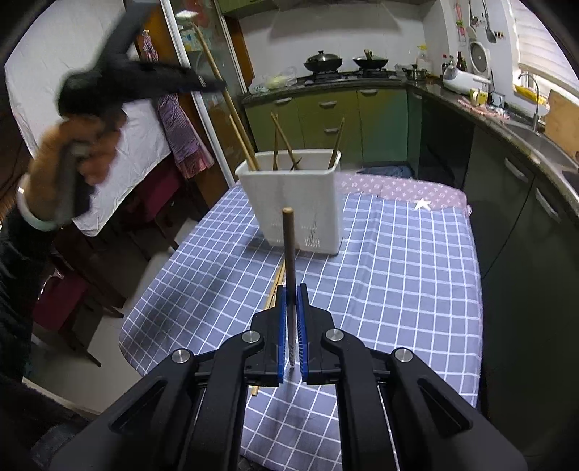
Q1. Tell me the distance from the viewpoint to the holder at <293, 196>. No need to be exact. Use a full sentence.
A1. The holder at <293, 196> appears at a camera distance of 30 cm.

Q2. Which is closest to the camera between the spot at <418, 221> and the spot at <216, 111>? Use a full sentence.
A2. Out of the spot at <418, 221> and the spot at <216, 111>, closest to the camera is the spot at <418, 221>.

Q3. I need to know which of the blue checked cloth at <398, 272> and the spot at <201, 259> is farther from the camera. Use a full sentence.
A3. Of the blue checked cloth at <398, 272> and the spot at <201, 259>, the one with the larger depth is the spot at <201, 259>.

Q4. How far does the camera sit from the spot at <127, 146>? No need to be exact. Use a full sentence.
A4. The camera sees the spot at <127, 146> at a depth of 87 cm.

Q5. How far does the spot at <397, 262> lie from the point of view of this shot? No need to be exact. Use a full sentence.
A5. Along the camera's viewing axis, the spot at <397, 262> is 33 cm out.

